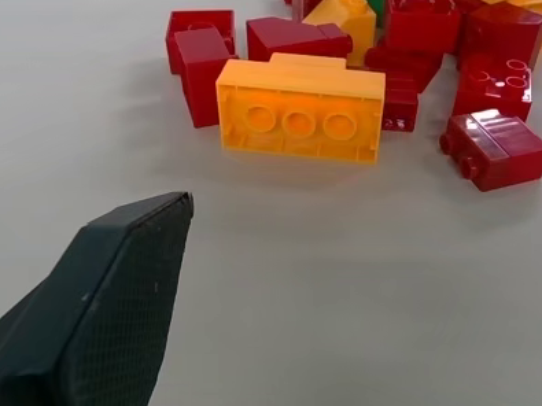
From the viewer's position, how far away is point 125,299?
7.3 centimetres

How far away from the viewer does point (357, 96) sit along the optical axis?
169mm

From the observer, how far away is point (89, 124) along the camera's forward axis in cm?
21.4

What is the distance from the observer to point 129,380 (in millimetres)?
76

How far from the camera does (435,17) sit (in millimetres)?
204

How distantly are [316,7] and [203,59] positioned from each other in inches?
3.15

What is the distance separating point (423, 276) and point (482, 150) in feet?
0.164

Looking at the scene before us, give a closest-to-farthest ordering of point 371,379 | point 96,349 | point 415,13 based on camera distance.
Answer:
point 96,349 → point 371,379 → point 415,13

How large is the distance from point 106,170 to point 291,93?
0.229 feet

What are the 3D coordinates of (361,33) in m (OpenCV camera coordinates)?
(0.039, -0.073, 0.226)

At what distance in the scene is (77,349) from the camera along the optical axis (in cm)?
6.2

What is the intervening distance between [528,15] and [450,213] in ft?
0.337

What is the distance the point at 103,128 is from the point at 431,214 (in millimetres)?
126

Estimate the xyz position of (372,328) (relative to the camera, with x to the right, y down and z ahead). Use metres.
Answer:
(0.025, 0.031, 0.133)

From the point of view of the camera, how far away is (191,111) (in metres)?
0.205

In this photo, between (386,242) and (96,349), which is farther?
(386,242)

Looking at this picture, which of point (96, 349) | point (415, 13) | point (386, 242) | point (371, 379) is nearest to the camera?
point (96, 349)

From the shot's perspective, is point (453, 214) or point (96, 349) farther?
point (453, 214)

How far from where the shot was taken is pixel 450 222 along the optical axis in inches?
6.62

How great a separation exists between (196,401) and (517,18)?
0.191 m

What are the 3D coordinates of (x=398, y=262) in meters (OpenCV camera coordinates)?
(0.037, 0.017, 0.155)

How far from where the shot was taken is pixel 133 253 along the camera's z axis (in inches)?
3.01
